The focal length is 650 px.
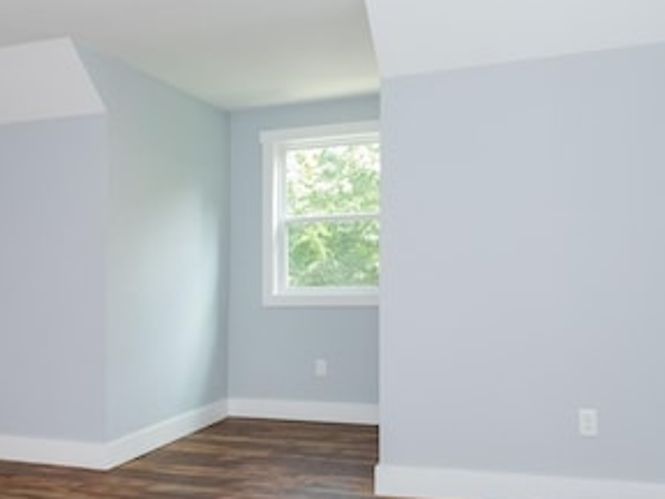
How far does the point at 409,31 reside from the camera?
308 centimetres

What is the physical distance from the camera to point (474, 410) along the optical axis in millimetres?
3033

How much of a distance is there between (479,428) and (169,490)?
5.20 ft

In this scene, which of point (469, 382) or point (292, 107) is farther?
point (292, 107)

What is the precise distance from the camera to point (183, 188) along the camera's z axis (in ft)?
14.8

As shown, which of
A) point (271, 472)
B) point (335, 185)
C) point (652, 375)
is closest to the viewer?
point (652, 375)

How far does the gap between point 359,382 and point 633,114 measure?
2664 mm

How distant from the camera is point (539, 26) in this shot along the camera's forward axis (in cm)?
295

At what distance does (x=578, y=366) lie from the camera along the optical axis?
2916mm

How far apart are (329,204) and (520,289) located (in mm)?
2231

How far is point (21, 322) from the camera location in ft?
12.7

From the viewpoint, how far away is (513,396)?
2.98 metres

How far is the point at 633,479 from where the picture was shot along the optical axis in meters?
2.80

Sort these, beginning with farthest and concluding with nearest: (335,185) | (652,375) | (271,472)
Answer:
(335,185) > (271,472) > (652,375)

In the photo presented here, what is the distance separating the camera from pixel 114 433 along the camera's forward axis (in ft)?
12.1

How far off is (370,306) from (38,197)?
2.35 meters

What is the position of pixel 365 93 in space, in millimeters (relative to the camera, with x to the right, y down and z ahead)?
(238, -1096, 4746)

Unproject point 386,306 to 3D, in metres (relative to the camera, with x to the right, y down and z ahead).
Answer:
(0.27, 0.29, 3.19)

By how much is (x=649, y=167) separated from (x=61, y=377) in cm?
331

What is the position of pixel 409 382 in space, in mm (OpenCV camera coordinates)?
(379, 660, 3134)

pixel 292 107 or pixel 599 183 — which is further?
pixel 292 107

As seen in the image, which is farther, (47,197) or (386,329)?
(47,197)

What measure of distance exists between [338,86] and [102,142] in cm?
163
